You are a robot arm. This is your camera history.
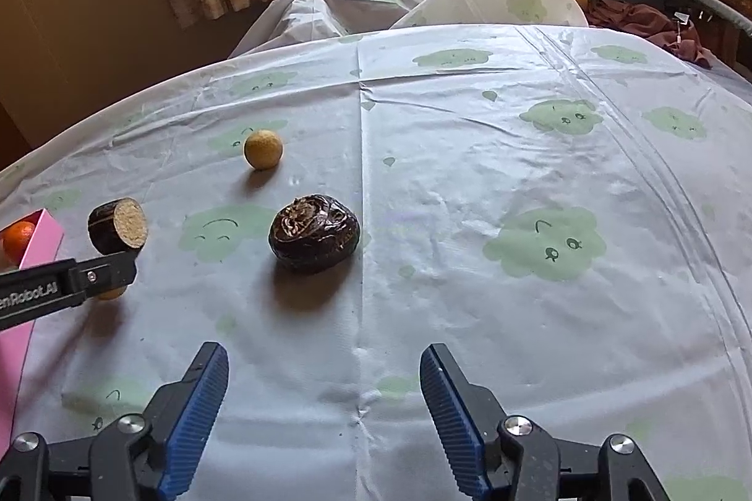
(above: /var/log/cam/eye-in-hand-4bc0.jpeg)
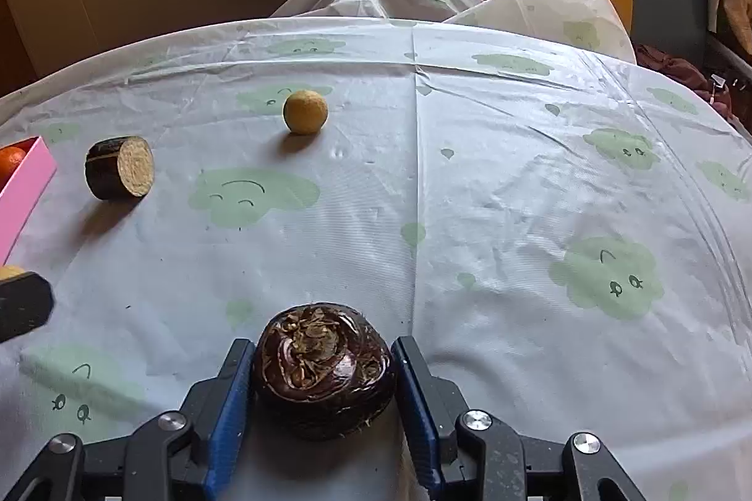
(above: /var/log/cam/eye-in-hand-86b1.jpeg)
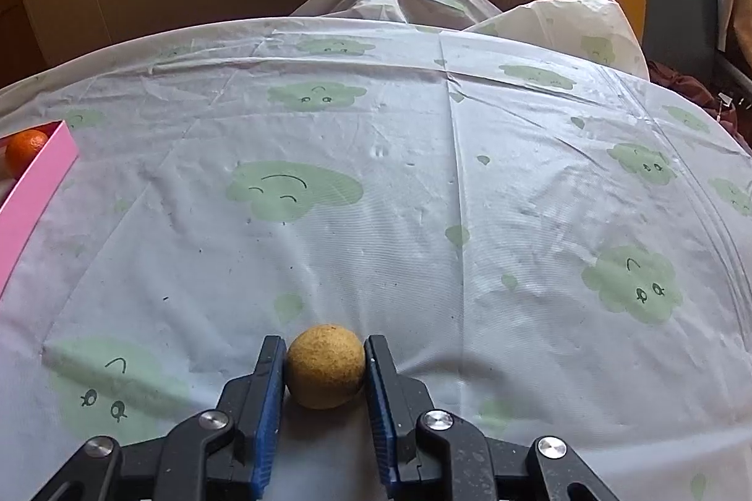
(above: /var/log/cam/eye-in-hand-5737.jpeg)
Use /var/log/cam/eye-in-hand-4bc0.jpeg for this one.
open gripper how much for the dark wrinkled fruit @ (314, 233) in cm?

4.0cm.

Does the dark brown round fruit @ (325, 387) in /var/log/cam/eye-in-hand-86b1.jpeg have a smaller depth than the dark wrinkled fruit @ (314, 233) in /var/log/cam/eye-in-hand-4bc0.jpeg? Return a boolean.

True

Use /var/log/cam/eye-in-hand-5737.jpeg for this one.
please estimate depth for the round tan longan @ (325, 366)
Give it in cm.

10.5cm.

